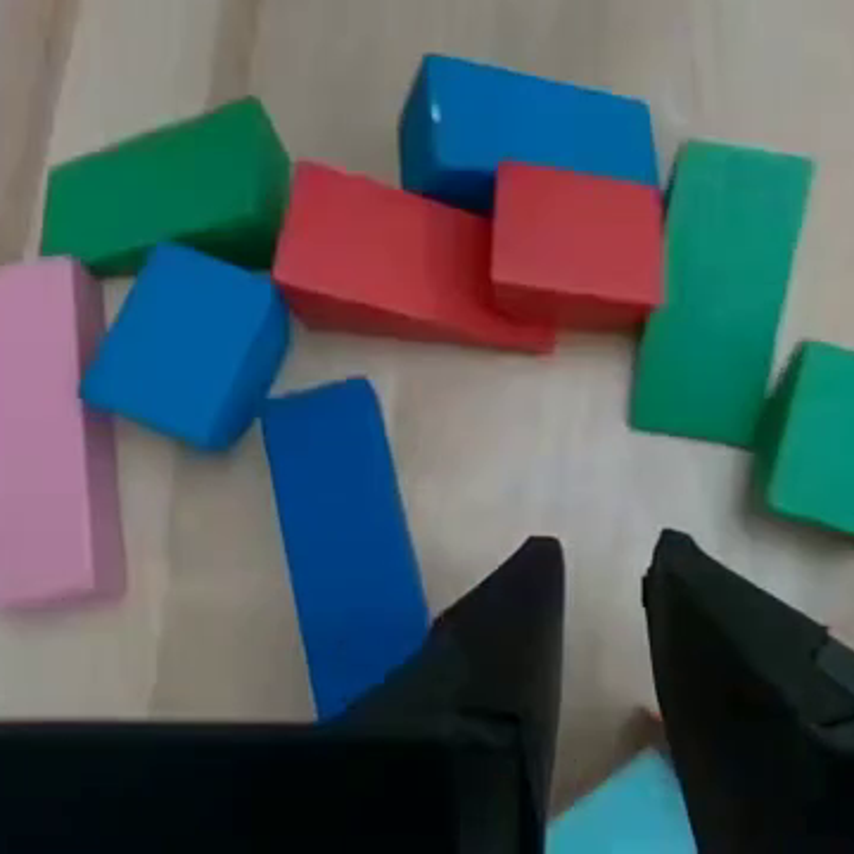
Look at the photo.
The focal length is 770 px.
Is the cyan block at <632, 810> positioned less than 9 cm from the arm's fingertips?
yes

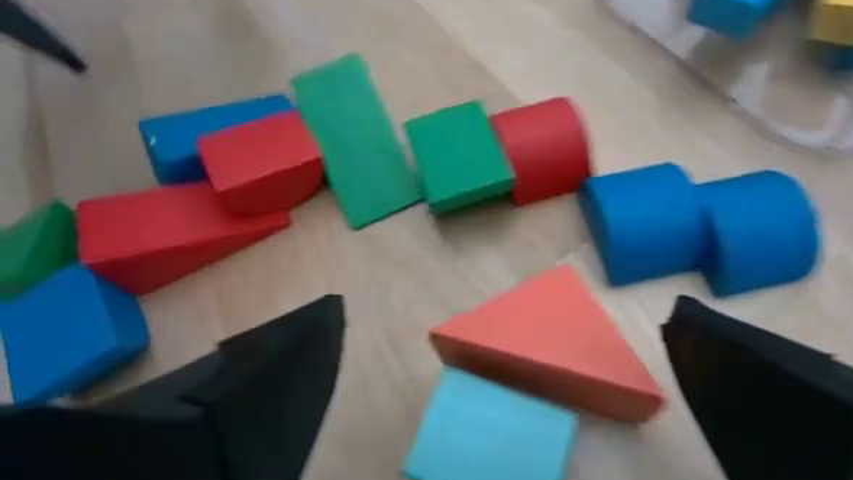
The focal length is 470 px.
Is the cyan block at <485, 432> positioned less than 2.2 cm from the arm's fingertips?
no

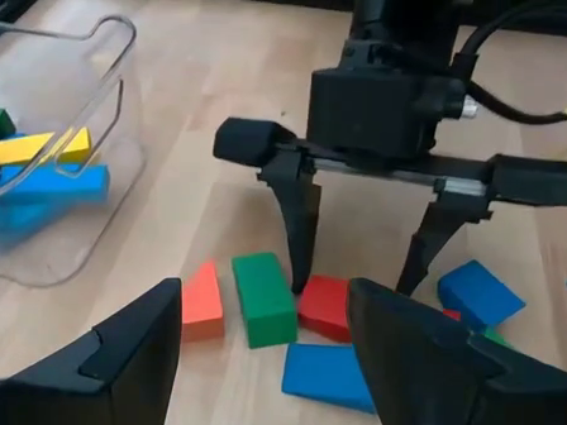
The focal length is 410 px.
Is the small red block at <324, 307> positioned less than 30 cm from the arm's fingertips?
yes

